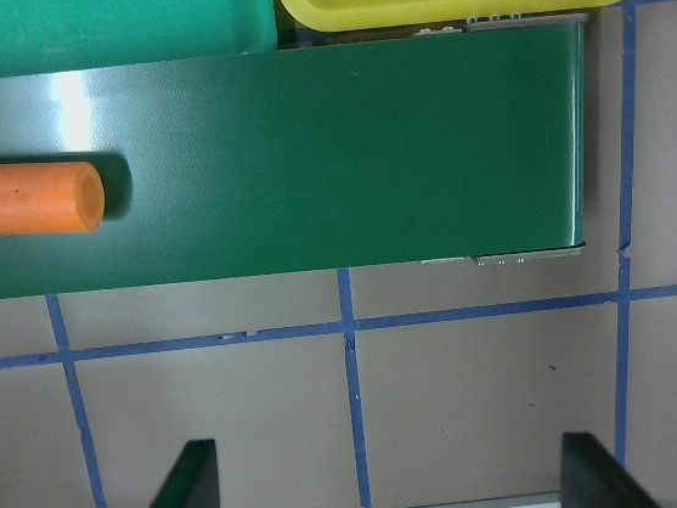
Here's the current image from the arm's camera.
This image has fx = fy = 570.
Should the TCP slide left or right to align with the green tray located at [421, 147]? right
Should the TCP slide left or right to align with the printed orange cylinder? left
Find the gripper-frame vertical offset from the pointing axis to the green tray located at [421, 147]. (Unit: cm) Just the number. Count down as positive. -9.9
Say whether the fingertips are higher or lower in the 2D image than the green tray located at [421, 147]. lower
